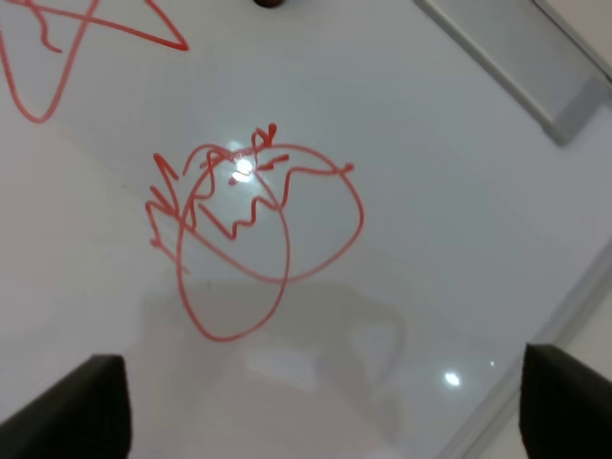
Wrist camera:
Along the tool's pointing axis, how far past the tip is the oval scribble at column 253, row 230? 17.9 cm
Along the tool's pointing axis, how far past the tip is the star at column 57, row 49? 19.8 cm
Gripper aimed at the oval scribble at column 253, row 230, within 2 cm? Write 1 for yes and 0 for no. 0
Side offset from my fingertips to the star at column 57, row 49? left 11.6 cm
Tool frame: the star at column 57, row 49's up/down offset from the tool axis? up 4.6 cm
